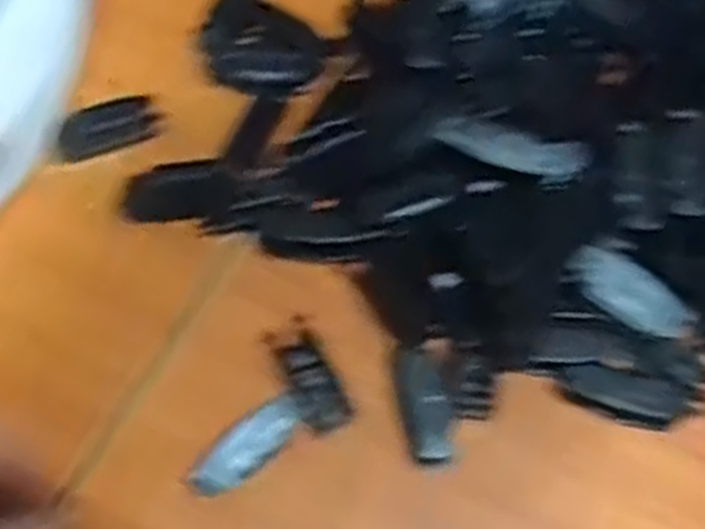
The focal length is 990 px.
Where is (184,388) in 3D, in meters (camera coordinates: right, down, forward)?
(-0.066, 0.049, 0.387)

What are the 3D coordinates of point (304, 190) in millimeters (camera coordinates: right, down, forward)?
(-20, -31, 424)

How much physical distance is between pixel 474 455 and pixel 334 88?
6.87 inches

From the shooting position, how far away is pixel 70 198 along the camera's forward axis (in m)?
0.412

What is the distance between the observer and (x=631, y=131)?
1.374 ft

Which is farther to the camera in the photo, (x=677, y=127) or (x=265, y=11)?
(x=265, y=11)

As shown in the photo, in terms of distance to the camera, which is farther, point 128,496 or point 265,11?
point 265,11

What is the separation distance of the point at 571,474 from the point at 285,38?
230mm

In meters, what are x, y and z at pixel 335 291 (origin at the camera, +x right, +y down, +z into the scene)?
(-0.007, 0.011, 0.410)

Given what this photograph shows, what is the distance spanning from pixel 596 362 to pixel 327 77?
172 mm

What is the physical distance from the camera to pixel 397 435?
0.382 metres

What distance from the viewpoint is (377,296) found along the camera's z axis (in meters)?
0.406

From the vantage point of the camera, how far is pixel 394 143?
1.396ft

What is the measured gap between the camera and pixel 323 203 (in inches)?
16.61

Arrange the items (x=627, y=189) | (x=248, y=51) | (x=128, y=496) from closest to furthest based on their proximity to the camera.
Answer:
(x=128, y=496) → (x=627, y=189) → (x=248, y=51)

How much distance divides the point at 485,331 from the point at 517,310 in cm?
1.5

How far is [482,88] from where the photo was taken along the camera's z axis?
1.401ft

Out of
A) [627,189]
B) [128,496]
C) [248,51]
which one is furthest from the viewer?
[248,51]

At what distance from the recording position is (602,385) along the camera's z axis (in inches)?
15.49

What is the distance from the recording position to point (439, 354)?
0.392m

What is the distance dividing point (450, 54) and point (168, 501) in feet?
0.722

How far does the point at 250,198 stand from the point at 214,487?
125mm
